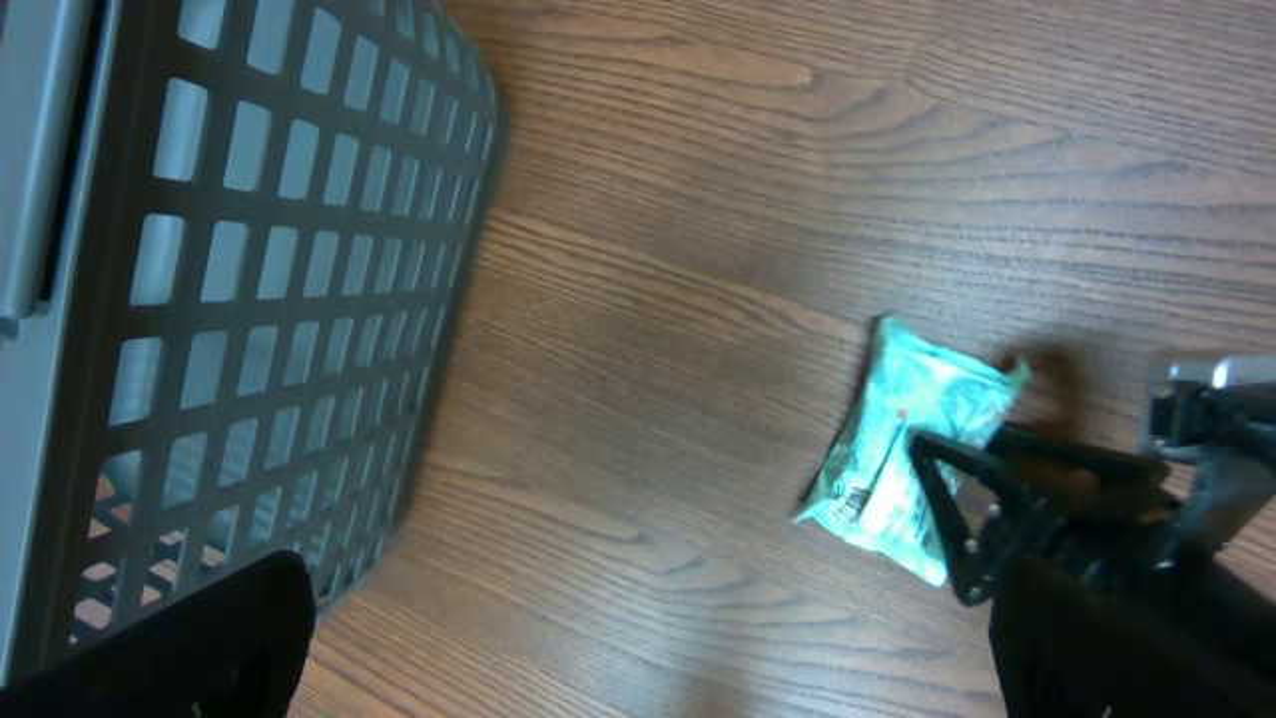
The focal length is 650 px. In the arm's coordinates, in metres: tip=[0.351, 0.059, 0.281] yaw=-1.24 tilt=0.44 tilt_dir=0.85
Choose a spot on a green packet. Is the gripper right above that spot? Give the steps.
Green packet: at (938, 391)
Going straight down, the gripper lands at: (751, 381)
Gap right in the picture ≈ 0.099 m
Gap up in the picture ≈ -0.001 m
Picture right, in the arm's axes = (cos(yaw), sin(yaw)) = (cos(-1.24), sin(-1.24)) = (0.325, -0.946)
Picture up, in the arm's axes = (-sin(yaw), cos(yaw)) = (0.946, 0.325)
Move = gap right × picture right + gap up × picture up = 0.099 × (0.325, -0.946) + (-0.001) × (0.946, 0.325) = (0.031, -0.094) m
New position = tip + move = (0.351, 0.059) + (0.031, -0.094) = (0.382, -0.035) m
Length of the move = √(0.031² + (-0.094)²) = 0.099 m
Lined up (within 0.02 m)? 0.099 ≥ 0.02, so no
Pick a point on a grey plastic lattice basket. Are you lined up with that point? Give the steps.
Grey plastic lattice basket: at (286, 128)
Going straight down, the gripper lands at: (751, 381)
Gap right in the picture ≈ -0.138 m
Gap up in the picture ≈ 0.098 m
Picture right, in the arm's axes = (cos(yaw), sin(yaw)) = (cos(-1.24), sin(-1.24)) = (0.325, -0.946)
Picture up, in the arm's axes = (-sin(yaw), cos(yaw)) = (0.946, 0.325)
Move = gap right × picture right + gap up × picture up = -0.138 × (0.325, -0.946) + 0.098 × (0.946, 0.325) = (0.048, 0.162) m
New position = tip + move = (0.351, 0.059) + (0.048, 0.162) = (0.399, 0.221) m
Length of the move = √(0.048² + 0.162²) = 0.169 m
Lined up (within 0.02 m)? 0.169 ≥ 0.02, so no
